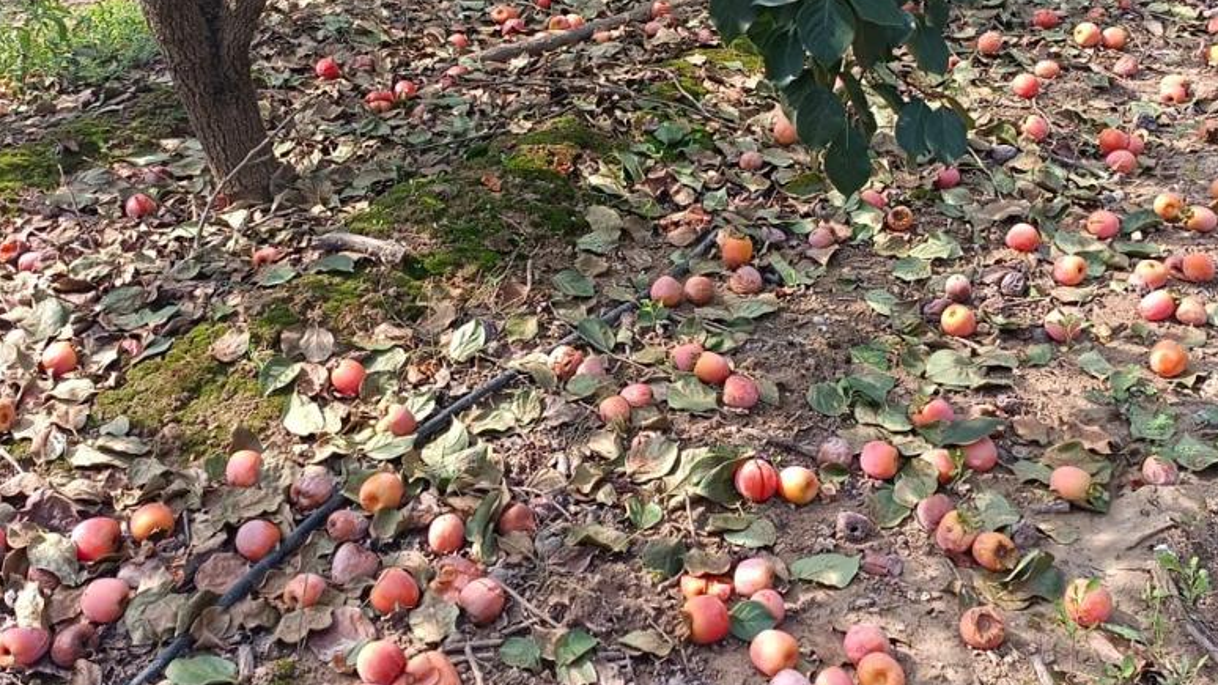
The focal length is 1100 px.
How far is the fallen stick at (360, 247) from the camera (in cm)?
290.0
